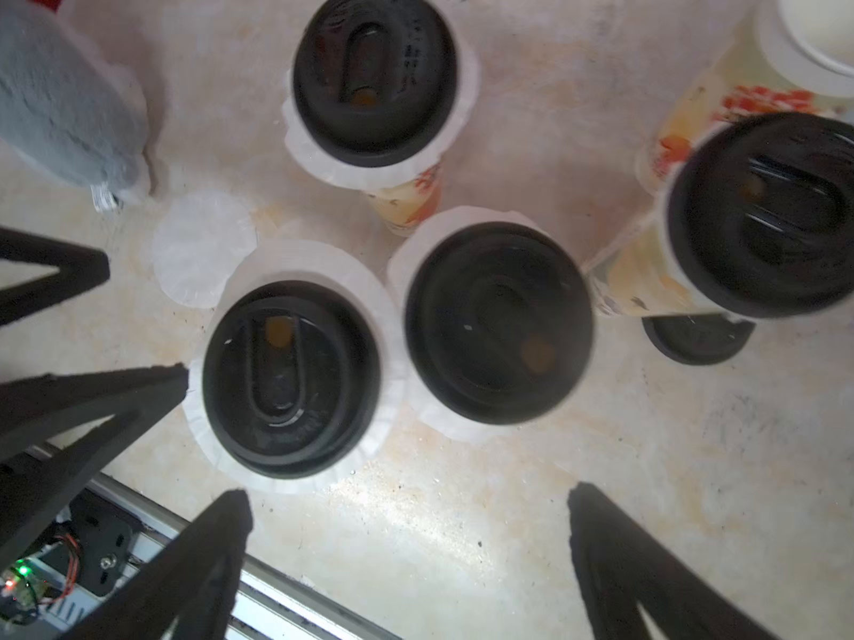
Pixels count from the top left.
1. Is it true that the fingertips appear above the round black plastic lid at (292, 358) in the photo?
no
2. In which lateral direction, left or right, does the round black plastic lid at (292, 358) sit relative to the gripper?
left
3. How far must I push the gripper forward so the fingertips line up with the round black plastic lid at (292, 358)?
about 3.1 in
